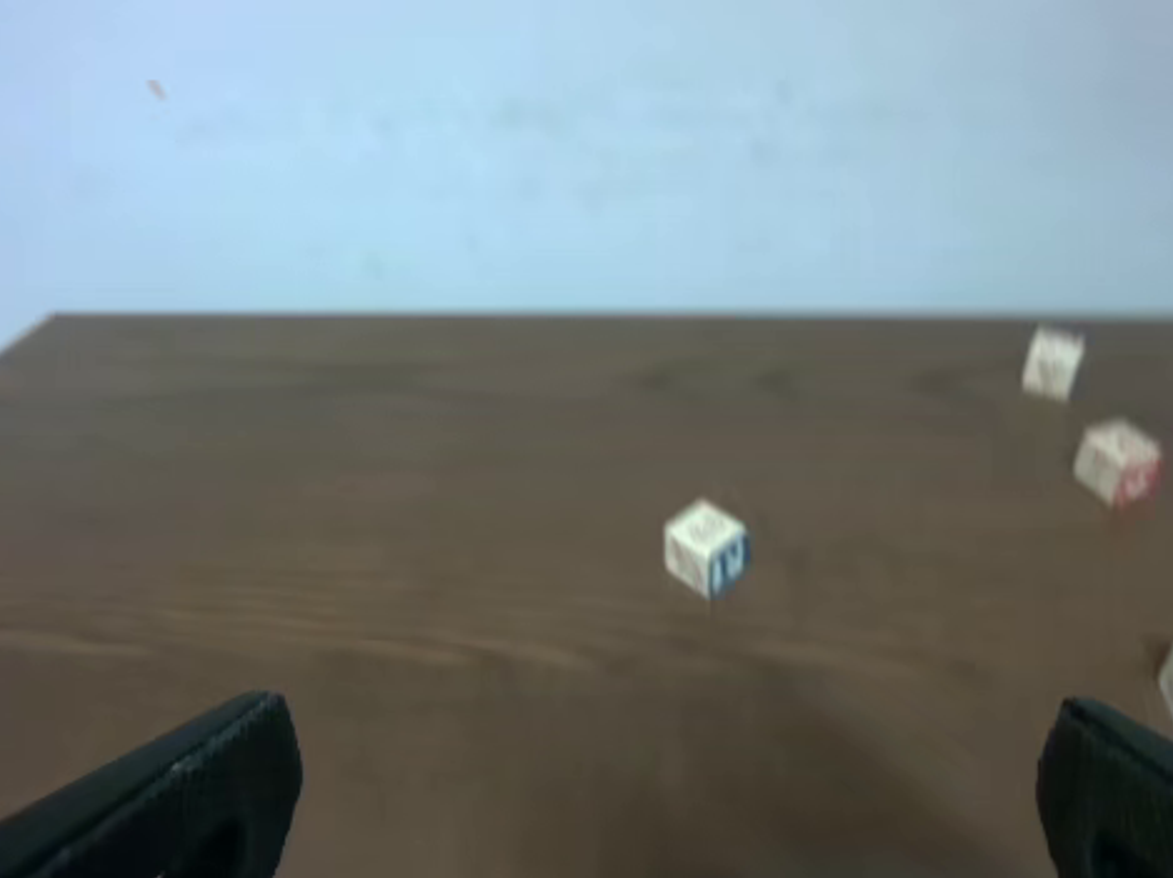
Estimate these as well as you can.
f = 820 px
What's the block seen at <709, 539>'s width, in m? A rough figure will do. Looks like 0.05 m.
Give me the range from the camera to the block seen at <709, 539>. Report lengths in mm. Roughly 405 mm.
